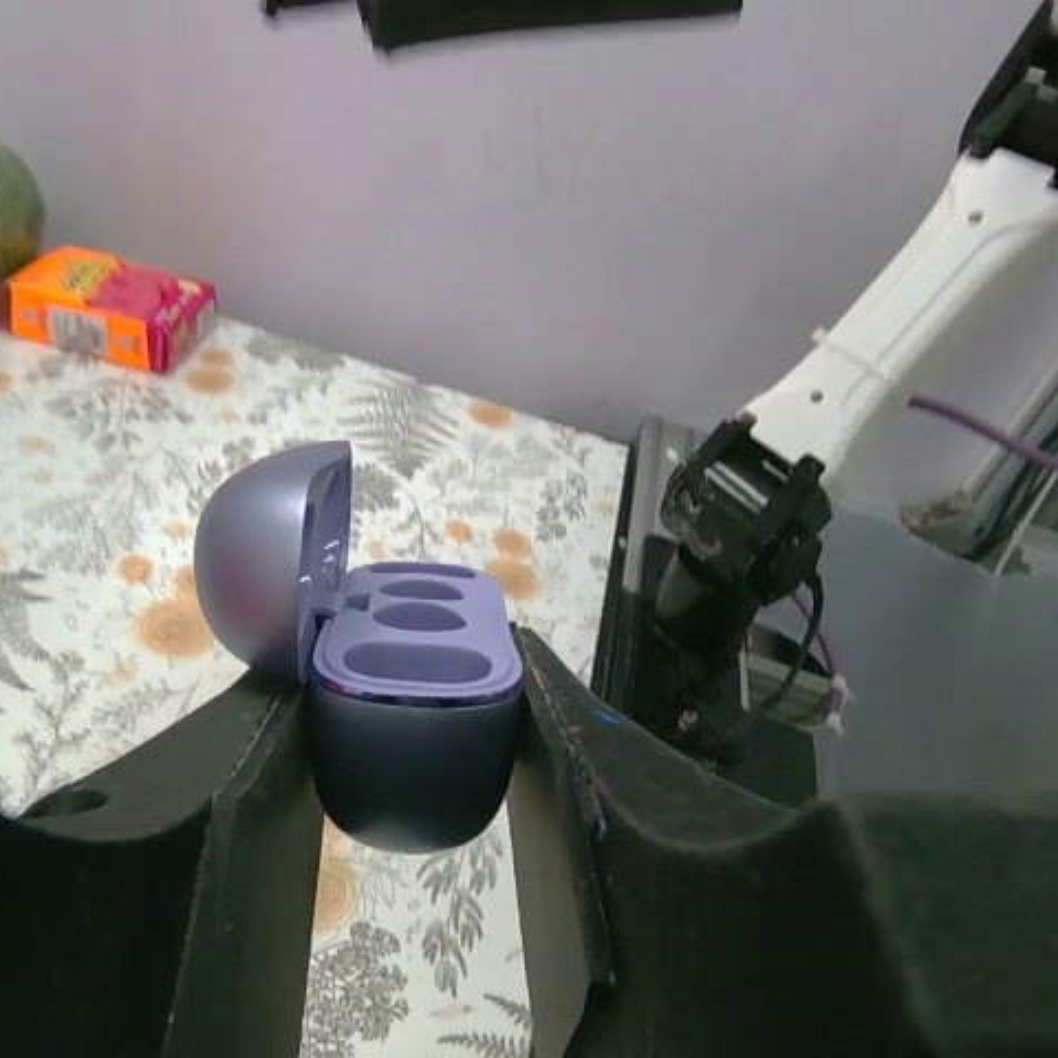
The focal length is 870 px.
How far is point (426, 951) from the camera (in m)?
0.37
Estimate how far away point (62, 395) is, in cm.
64.4
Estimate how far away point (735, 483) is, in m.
0.47
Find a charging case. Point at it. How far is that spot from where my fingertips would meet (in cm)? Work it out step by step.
Where the fingertips would meet: at (417, 641), depth ≈ 14.9 cm
Charging case: at (402, 649), depth ≈ 11.3 cm
Ahead = object depth − fingertip depth = 11.3 − 14.9 = -3.6 cm
Right of the fingertips ≈ -0.2 cm
Down from the fingertips ≈ -0.3 cm
Straight-line distance = √(ahead² + right² + down²) = √((-3.6)² + (-0.2)² + (-0.3)²) = 3.6 cm
